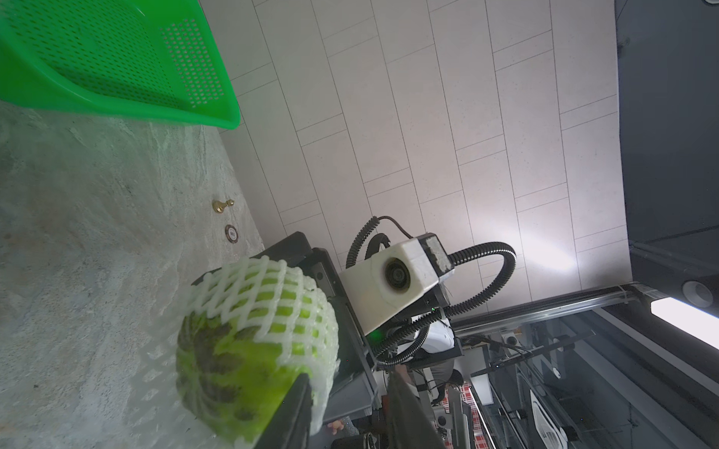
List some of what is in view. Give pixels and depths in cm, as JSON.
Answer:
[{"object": "bumpy green custard apple", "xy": [225, 363], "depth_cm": 9.9}]

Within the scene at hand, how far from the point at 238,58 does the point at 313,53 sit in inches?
7.13

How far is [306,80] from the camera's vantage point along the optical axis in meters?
0.619

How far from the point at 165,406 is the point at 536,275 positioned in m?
0.830

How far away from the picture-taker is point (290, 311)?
107mm

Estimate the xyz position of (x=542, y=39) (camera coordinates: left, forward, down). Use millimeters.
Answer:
(-389, 575, -367)

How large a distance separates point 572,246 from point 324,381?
80.2cm

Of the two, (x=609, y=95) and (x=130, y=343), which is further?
(x=609, y=95)

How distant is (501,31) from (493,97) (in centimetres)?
11.8

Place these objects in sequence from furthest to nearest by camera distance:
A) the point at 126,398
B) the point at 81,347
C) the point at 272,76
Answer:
the point at 272,76, the point at 126,398, the point at 81,347

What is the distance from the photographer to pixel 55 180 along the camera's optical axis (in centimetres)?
26.1

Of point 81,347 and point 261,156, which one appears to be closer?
point 81,347

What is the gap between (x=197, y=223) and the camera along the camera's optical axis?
1.459 feet

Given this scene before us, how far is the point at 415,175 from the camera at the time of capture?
25.98 inches

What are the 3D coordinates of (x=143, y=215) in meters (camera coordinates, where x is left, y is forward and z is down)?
(0.303, 0.349, -0.012)

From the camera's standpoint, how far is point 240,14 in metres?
0.591

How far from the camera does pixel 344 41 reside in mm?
595

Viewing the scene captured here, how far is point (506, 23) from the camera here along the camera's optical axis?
22.49 inches
